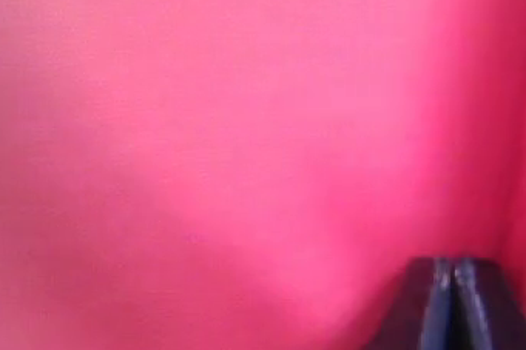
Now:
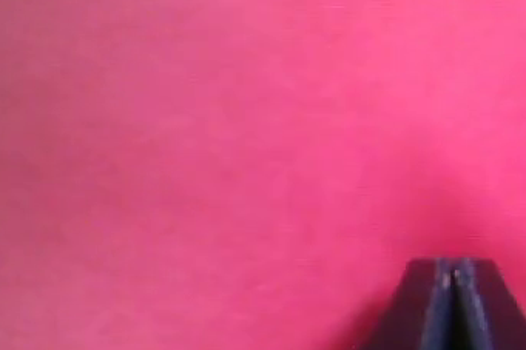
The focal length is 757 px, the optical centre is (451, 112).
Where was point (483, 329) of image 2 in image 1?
on the gripper
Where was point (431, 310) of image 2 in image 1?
on the gripper
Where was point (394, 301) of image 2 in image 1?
on the gripper
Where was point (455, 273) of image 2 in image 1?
on the gripper
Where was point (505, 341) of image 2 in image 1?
on the gripper
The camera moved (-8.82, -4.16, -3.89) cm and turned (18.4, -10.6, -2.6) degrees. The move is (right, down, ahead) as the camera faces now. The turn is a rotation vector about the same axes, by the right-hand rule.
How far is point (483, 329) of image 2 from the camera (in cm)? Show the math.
Match in image 1: it moves with the camera, so can't triangulate
Depth: about 9.3 cm
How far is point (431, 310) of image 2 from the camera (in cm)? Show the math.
Match in image 1: it moves with the camera, so can't triangulate
Depth: about 9.7 cm
